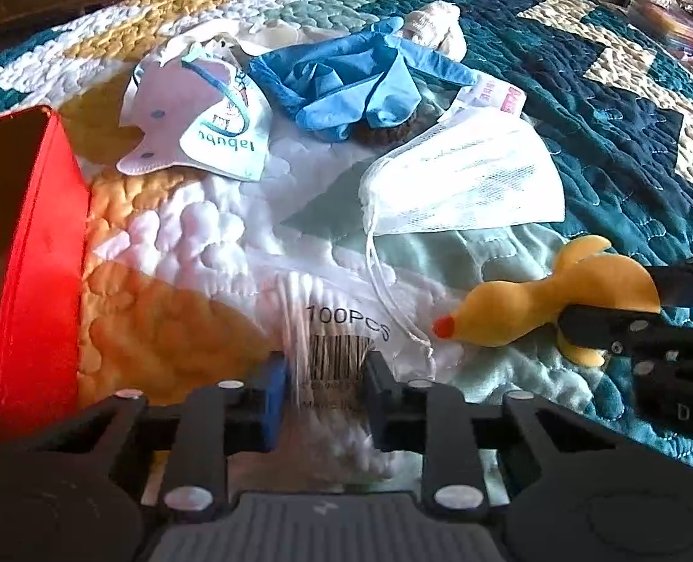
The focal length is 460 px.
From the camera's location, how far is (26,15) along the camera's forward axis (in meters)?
1.290

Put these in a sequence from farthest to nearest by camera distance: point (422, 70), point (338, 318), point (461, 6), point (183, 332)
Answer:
point (461, 6) > point (422, 70) > point (183, 332) > point (338, 318)

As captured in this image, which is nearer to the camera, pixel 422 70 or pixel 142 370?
pixel 142 370

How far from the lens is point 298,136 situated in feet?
0.928

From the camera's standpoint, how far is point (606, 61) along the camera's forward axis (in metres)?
0.409

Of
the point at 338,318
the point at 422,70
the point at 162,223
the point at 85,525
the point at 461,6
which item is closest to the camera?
the point at 85,525

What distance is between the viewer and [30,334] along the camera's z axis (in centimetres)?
14.1

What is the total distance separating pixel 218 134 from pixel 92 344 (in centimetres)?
12.9

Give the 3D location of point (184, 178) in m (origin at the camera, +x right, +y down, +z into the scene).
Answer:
(-0.096, -0.061, 0.258)

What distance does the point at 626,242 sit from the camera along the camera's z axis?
9.61 inches

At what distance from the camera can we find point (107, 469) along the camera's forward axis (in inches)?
2.45

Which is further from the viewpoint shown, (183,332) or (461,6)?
(461,6)

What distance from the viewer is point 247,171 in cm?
26.0

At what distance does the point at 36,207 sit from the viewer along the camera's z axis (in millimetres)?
163

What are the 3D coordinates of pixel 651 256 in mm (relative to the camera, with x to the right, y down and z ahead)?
(190, -12, 241)

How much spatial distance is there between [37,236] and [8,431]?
84 mm

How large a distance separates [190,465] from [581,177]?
30.0 cm

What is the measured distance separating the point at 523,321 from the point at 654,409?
0.254 feet

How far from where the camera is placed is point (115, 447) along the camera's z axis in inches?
2.75

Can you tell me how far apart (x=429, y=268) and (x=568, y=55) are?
1.153 ft

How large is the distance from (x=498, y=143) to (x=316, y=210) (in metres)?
0.111

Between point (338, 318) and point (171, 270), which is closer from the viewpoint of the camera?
point (338, 318)

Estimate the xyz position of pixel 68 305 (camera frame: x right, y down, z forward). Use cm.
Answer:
(-12.8, 1.3, 18.5)
